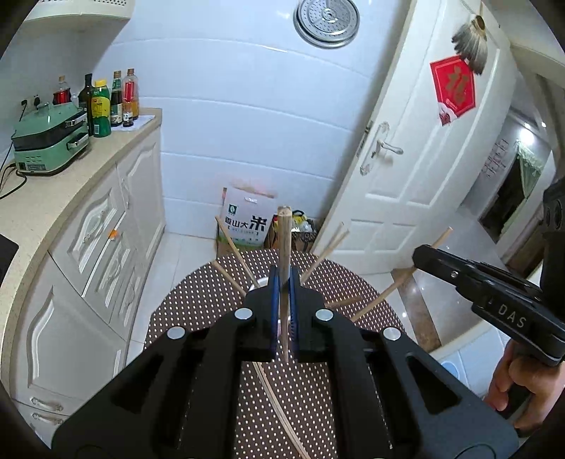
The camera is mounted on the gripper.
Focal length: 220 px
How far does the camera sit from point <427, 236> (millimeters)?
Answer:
1341 millimeters.
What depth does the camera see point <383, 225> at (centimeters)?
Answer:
116.0 centimeters.
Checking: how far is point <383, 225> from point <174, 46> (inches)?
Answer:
55.5 inches.
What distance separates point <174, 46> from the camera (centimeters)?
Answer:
62.9 centimeters.
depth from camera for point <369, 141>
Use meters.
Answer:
0.778 meters.
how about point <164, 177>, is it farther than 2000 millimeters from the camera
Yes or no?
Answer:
No.
